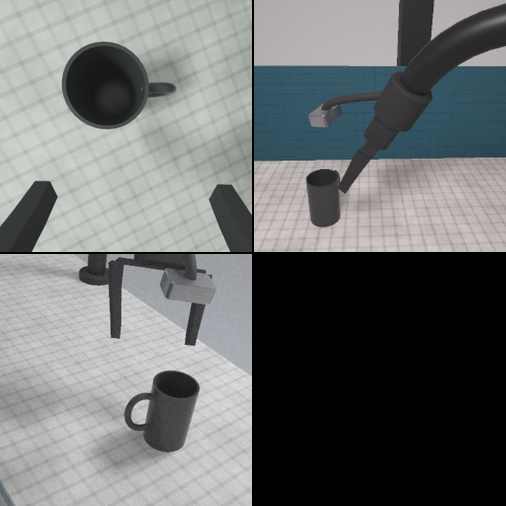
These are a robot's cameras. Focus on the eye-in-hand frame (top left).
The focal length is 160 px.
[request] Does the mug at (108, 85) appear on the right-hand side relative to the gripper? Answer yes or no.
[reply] no
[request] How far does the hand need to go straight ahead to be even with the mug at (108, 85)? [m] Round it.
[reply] about 0.15 m
